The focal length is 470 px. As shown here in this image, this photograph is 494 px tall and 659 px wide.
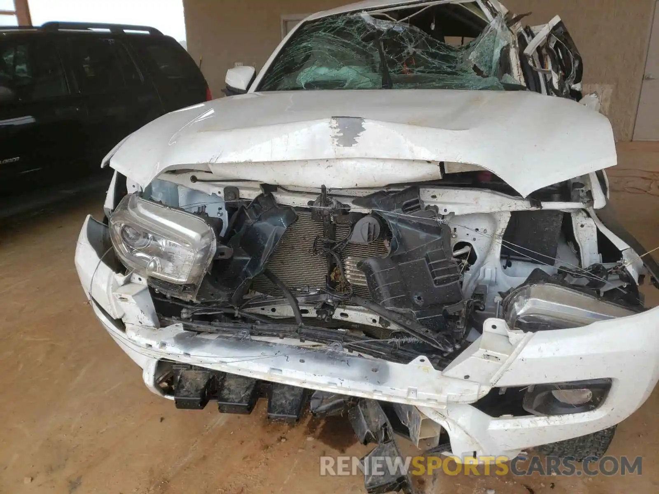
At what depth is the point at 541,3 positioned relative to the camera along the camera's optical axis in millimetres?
7555

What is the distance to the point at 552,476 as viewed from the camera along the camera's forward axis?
1839mm

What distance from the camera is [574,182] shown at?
1735mm

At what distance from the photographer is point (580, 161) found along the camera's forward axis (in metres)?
1.55

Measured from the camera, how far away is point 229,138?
171cm

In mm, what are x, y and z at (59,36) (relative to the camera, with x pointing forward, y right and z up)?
(4246, -2413, 1886)

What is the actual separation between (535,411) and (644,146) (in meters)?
7.99

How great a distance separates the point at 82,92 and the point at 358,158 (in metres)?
3.70

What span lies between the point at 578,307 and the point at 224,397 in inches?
48.4

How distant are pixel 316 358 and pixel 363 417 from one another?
353mm

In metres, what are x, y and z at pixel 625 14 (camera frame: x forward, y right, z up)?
(7.47, 4.66, 3.66)

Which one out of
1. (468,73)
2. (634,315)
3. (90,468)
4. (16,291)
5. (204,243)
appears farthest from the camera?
(16,291)

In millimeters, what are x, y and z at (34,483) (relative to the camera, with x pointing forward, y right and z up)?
(1860, -1157, -930)

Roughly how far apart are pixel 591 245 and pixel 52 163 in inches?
162

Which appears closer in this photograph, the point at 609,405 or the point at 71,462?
the point at 609,405

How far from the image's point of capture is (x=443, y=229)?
1.64 m

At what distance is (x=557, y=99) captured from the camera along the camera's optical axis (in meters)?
2.12

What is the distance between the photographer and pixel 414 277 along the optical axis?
1.65m

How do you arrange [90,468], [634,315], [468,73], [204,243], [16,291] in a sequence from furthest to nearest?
[16,291] → [468,73] → [90,468] → [204,243] → [634,315]

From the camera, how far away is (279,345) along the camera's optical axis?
158 centimetres

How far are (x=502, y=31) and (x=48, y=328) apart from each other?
3.18 m

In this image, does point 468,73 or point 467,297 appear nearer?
point 467,297
